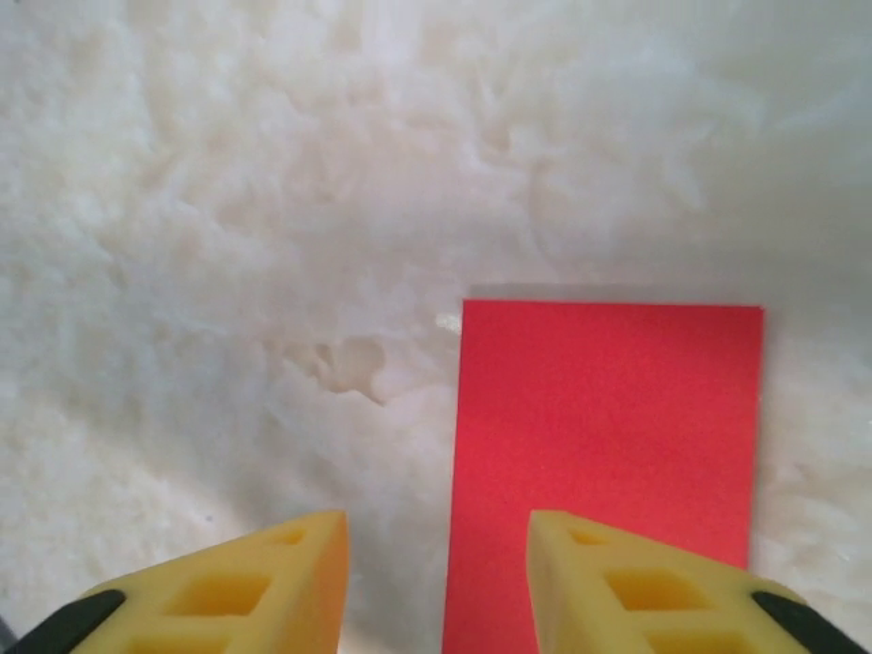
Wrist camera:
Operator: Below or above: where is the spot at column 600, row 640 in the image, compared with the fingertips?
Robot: below
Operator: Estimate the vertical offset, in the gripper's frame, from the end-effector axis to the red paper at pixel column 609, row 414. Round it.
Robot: 1 in down
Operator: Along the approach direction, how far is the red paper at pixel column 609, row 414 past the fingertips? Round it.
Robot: 3 in
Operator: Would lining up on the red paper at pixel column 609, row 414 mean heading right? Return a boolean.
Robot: true
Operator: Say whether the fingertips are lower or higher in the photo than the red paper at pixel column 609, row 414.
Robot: lower
